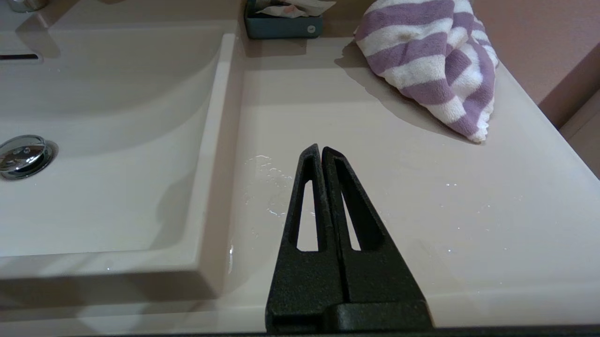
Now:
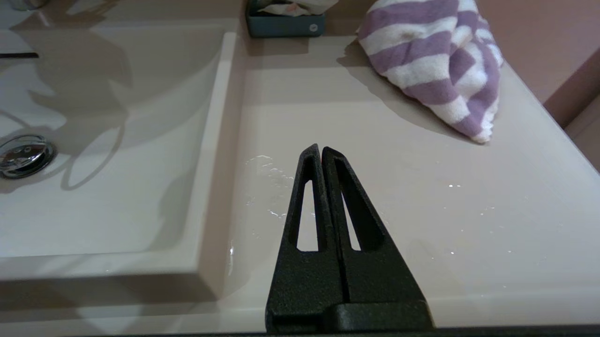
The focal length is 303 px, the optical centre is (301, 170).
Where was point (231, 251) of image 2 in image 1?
[231, 249]
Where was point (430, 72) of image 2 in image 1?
[426, 73]
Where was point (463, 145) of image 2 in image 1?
[460, 145]
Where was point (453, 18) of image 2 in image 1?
[449, 20]
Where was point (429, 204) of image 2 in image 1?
[426, 202]
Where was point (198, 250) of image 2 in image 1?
[199, 248]
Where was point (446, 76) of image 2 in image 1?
[442, 77]
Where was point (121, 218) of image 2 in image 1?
[120, 218]
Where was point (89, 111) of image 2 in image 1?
[88, 112]
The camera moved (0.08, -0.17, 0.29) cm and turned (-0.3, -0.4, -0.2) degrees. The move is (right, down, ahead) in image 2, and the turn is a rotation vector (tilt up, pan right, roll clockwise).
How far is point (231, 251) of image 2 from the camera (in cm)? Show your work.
In image 1: (231, 249)
Lens distortion: small
Corrected for the turn = (231, 249) rotated by (0.3, 0.4, 0.2) degrees = (233, 247)
Disparity in y = 247 - 251 = -4 px, too small to triangulate
Estimated depth: about 26.2 cm
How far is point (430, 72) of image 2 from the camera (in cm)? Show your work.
In image 1: (426, 73)
Lens distortion: small
Corrected for the turn = (426, 73) rotated by (0.3, 0.4, 0.2) degrees = (429, 71)
Disparity in x = 429 - 430 = -1 px, too small to triangulate
Estimated depth: about 31.9 cm
